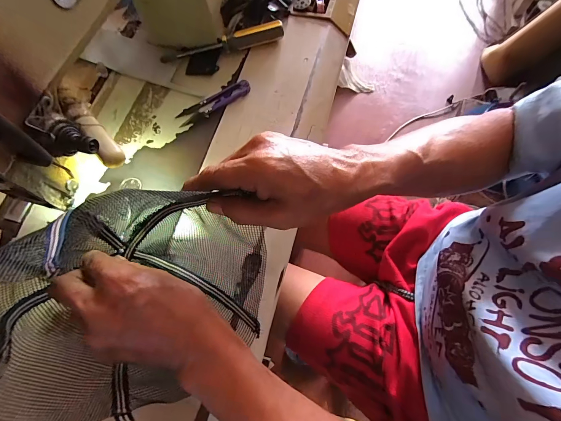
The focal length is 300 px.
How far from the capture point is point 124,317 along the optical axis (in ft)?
0.679

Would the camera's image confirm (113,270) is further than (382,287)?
No

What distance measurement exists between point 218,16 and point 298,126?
182 mm

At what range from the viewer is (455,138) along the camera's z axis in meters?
0.282

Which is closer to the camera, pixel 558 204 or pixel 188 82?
pixel 558 204

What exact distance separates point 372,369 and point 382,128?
3.595ft

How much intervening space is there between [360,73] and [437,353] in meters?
1.307

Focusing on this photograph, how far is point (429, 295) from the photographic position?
363 mm

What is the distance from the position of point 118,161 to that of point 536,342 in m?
0.355

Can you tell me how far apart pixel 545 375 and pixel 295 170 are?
0.730 feet

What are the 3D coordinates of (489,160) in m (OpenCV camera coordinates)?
(0.207, -0.050, 0.295)

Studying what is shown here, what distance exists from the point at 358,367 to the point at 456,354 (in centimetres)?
13.1

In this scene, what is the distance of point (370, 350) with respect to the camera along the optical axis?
378 mm

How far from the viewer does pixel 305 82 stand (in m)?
0.387

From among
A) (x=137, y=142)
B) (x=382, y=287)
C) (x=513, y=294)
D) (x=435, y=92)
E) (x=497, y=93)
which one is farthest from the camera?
(x=435, y=92)

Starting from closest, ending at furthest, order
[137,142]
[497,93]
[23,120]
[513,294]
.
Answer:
[23,120], [513,294], [137,142], [497,93]

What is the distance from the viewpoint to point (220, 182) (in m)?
0.214

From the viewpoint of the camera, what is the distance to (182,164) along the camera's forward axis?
0.360m

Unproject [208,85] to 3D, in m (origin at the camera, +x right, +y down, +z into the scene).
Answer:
(-0.097, -0.169, 0.401)

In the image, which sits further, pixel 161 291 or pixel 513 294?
pixel 513 294

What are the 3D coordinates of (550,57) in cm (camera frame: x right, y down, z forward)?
(100.9, -57.1, 111.0)

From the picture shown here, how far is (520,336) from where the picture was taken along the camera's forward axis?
236 mm

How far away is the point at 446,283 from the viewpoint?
316 millimetres
